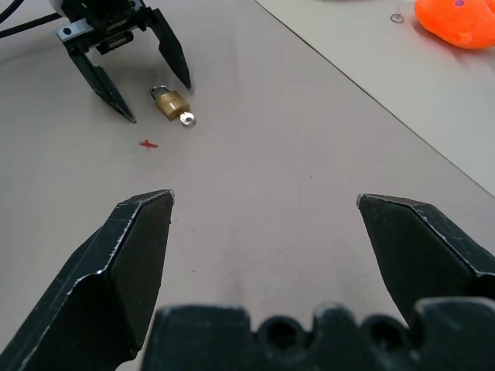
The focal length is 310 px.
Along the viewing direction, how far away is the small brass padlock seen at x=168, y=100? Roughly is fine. 27 cm
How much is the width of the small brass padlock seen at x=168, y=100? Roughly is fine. 2 cm
